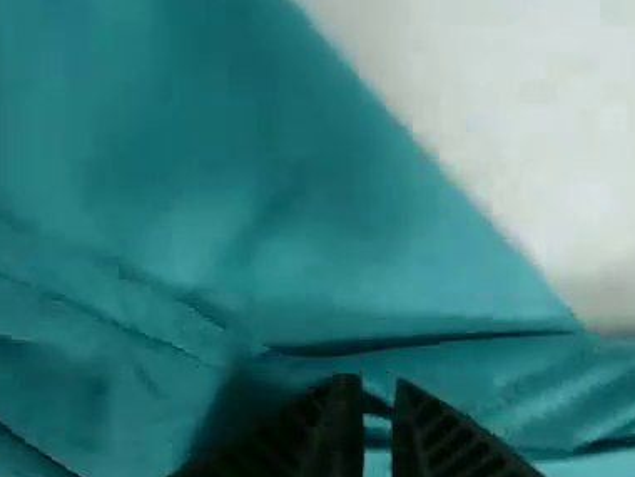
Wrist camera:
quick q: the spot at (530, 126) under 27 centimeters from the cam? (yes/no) Yes
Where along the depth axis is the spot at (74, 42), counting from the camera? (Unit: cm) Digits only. 17
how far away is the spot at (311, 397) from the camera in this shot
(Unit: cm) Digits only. 13
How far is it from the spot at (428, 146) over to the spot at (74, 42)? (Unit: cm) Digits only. 8
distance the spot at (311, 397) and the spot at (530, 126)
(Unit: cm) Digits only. 8
